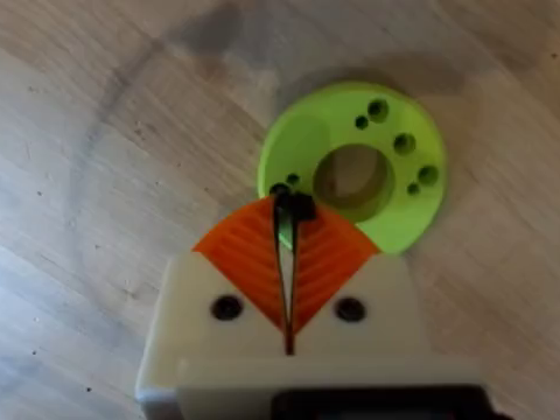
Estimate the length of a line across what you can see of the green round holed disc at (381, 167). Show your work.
True size ≈ 8.8 cm
Endpoints: (276, 120), (442, 195)
Size in the image = √((442 - 276)² + (195 - 120)²) = 182 px
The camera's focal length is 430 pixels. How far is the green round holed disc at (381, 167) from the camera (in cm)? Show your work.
Depth = focal length × true size / size in the image = 430 × 8.8 / 182 = 20.8 cm
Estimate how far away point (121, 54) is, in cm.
19.4
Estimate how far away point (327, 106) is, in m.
0.191
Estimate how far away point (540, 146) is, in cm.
21.4
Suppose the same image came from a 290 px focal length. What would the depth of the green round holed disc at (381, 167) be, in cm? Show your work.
Depth = focal length × true size / size in the image = 290 × 8.8 / 182 = 14.0 cm
